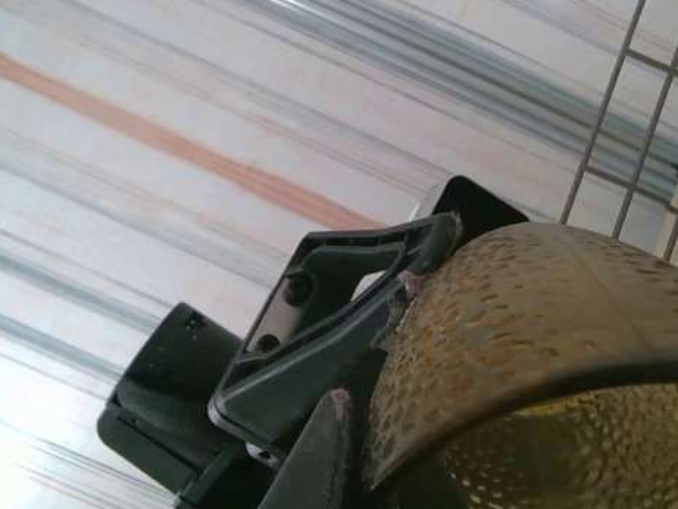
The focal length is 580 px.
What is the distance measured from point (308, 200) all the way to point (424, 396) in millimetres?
699

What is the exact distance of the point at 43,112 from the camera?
2.486ft

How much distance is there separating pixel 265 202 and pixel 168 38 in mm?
257

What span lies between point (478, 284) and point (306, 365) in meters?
0.071

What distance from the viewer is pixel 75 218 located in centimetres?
75.2

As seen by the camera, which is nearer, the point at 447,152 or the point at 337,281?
the point at 337,281

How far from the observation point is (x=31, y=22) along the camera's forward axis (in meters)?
0.763

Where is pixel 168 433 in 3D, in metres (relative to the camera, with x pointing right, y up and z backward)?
(-0.073, -0.077, -0.254)

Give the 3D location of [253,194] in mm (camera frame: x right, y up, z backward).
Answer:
(-112, 79, -766)

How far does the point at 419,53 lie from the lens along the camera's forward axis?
0.762m

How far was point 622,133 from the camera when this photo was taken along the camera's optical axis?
2.467 feet

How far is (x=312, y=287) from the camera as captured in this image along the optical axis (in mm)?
193

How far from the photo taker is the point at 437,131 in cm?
77.8

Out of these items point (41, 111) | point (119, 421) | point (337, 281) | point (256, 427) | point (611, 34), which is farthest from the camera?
point (41, 111)

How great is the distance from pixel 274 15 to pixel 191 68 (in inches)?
5.23

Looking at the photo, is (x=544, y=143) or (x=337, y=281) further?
(x=544, y=143)

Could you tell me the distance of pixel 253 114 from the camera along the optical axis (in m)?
0.772
